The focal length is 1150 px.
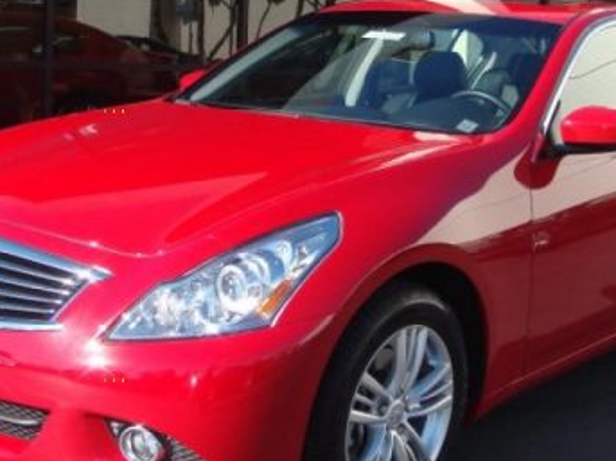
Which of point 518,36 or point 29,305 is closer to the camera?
point 29,305

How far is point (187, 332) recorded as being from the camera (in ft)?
9.58

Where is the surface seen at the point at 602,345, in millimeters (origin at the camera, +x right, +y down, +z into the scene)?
(1099, 428, 4297)

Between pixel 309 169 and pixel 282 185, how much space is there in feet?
0.53

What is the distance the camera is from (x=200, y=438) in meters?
2.90

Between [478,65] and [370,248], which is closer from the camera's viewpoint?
[370,248]

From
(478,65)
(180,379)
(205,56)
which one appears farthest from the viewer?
(205,56)

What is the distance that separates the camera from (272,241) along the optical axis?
306cm

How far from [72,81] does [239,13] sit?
5.37 ft

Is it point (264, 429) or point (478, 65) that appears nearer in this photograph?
point (264, 429)

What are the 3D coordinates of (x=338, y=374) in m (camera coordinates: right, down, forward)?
(0.08, 0.38, 3.09)

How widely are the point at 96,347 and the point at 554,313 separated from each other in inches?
66.6

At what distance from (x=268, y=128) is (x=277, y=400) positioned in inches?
52.8

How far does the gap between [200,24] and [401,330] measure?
6.41m

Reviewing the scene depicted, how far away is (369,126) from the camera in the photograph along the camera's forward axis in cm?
402

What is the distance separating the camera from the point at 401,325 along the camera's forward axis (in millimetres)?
3284

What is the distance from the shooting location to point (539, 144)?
388 cm

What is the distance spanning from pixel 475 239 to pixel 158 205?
38.4 inches

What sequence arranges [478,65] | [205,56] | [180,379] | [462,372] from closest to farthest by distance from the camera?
1. [180,379]
2. [462,372]
3. [478,65]
4. [205,56]

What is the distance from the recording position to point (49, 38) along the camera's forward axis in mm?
8459

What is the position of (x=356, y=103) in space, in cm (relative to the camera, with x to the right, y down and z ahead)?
(18, -48, 431)

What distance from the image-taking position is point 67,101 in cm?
864

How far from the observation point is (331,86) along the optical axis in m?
4.45
